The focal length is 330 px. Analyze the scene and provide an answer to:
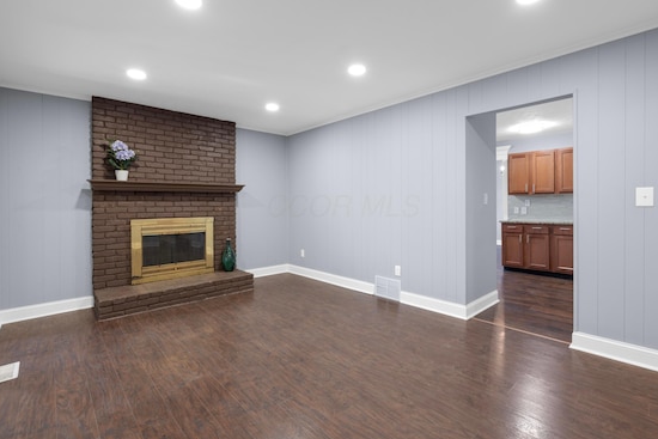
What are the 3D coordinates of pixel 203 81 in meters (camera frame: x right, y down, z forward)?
(-1.32, -1.47, 3.54)

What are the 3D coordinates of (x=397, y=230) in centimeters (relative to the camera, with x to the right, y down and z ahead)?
(88, 13, 417)

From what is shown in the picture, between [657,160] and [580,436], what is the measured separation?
1965 mm

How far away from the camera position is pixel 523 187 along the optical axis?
617cm

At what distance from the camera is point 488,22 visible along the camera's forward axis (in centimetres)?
226

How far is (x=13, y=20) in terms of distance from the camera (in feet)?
7.74

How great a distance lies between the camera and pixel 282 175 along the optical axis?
235 inches

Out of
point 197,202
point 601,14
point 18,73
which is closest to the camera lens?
point 601,14

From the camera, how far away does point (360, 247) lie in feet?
15.5

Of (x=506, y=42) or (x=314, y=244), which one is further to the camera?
(x=314, y=244)

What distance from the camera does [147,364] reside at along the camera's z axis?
2.68 m

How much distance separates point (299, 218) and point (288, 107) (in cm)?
204

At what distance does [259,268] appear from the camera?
5.72 meters

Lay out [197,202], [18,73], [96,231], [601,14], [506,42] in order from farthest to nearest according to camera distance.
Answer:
[197,202]
[96,231]
[18,73]
[506,42]
[601,14]

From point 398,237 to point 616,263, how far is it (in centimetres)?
214

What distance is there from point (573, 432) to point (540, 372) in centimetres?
65

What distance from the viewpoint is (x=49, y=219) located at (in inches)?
155

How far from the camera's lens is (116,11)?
223cm

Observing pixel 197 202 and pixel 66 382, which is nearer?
pixel 66 382

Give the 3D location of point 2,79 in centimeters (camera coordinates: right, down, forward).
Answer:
(-330, -143, 346)

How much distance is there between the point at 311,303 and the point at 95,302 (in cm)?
247

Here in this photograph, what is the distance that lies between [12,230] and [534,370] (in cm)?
517
